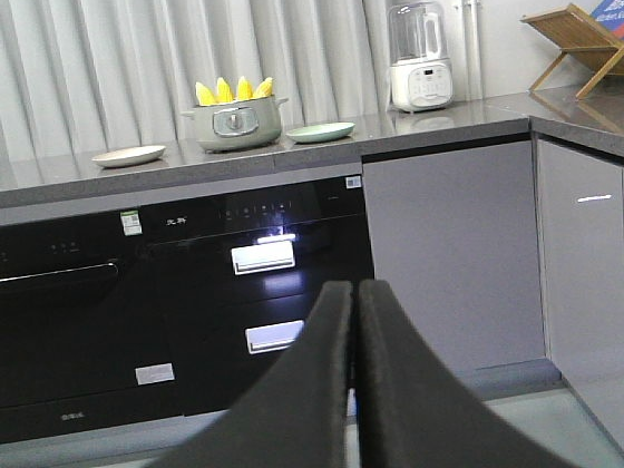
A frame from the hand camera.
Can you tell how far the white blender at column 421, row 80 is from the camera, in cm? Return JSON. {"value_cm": 183.2}
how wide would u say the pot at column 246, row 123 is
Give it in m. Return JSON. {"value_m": 0.126}
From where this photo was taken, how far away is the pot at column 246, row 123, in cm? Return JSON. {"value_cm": 149.6}
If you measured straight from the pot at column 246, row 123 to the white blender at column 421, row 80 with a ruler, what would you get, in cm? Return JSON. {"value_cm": 64.3}
